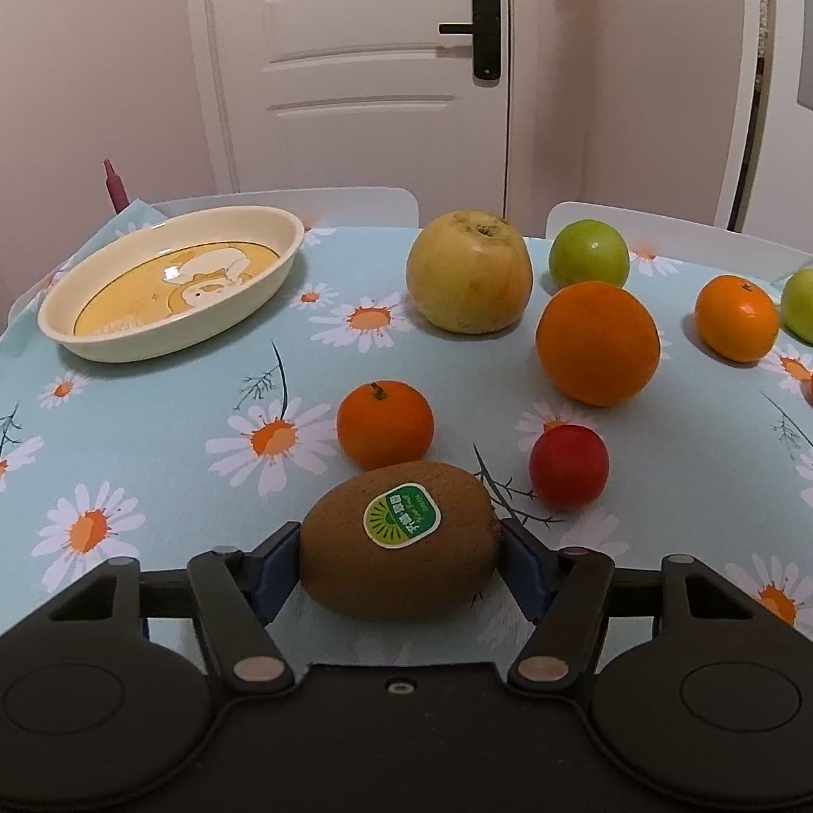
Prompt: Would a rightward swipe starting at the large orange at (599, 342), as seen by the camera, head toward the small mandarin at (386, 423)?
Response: No

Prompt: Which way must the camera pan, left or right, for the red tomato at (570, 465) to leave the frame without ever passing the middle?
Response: Left

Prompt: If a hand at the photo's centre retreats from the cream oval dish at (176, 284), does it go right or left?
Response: Right

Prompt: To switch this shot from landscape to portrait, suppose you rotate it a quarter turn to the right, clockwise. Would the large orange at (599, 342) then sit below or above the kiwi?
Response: Below

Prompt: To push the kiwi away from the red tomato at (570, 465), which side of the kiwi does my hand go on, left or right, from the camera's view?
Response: Right

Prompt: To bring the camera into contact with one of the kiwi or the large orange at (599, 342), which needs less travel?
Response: The kiwi

